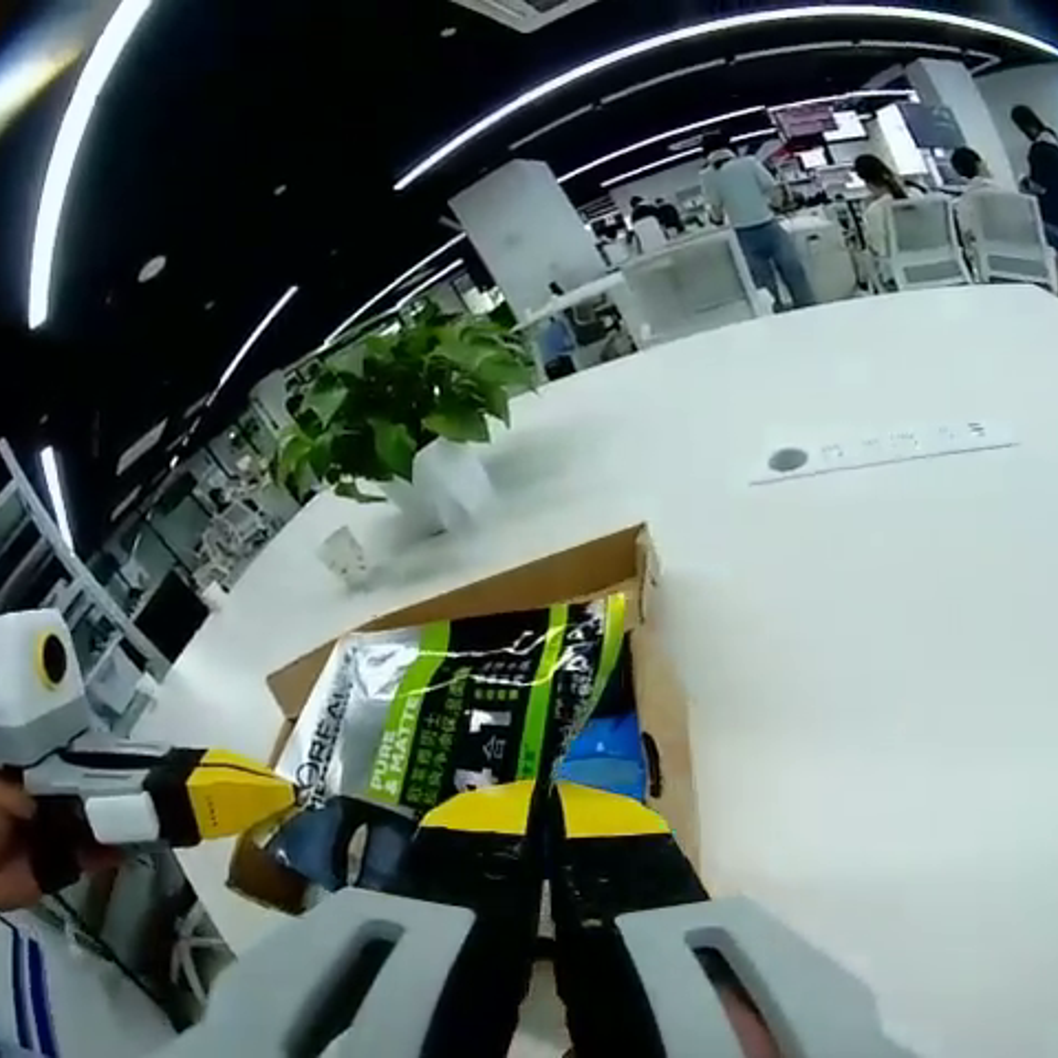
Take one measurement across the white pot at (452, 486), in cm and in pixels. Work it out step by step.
Physical size ≈ 13.6 cm
Opposite edges: (408, 518), (479, 458)
Apparent size = √((479 - 408)² + (518 - 458)²) = 93 px
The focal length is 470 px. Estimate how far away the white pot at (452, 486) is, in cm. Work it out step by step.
Distance = focal length · physical size / apparent size = 470 · 13.6 / 93 = 68.7 cm
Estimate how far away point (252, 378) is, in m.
4.905
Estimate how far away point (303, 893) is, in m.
0.243
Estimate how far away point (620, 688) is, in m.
0.241
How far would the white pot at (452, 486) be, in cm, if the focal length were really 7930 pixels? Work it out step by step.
Distance = focal length · physical size / apparent size = 7930 · 13.6 / 93 = 1159.7 cm
